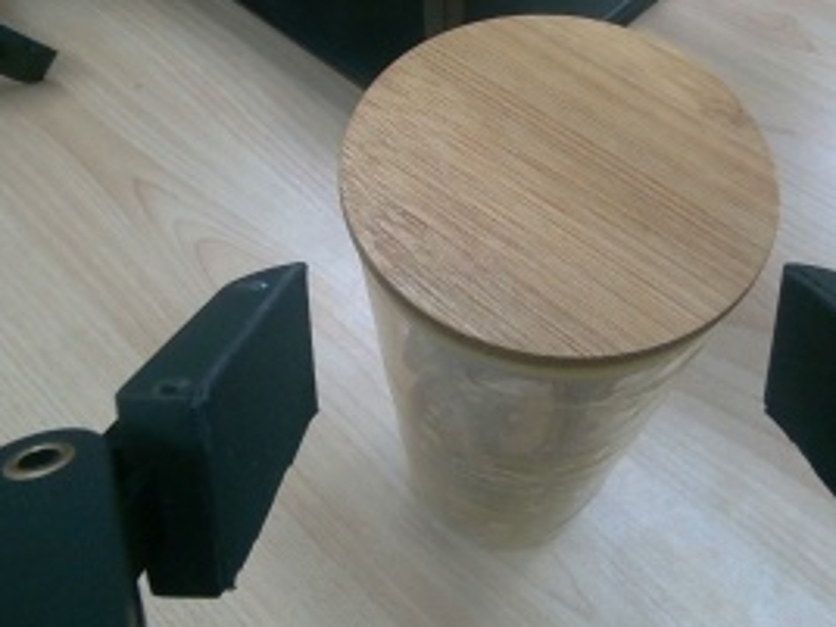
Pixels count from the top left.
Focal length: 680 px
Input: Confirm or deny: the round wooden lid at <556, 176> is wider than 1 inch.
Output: Yes
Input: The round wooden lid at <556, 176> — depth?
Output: 10.4 centimetres
